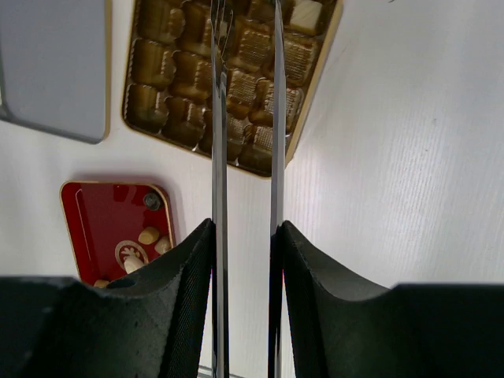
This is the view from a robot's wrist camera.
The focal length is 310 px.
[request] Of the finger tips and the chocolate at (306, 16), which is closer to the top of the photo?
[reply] the chocolate at (306, 16)
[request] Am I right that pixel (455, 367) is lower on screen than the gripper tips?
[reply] yes
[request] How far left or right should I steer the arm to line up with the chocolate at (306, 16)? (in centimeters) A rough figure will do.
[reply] right by 5 cm
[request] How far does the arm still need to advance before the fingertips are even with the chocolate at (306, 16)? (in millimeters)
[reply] 215 mm
